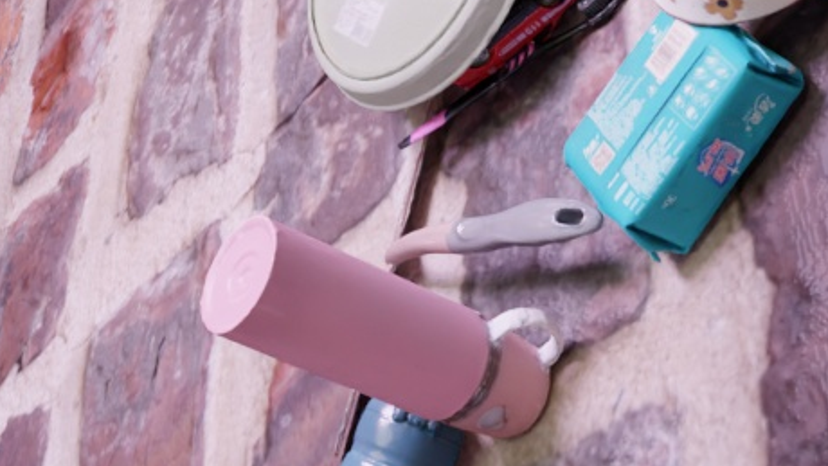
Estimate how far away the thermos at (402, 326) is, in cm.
89.0
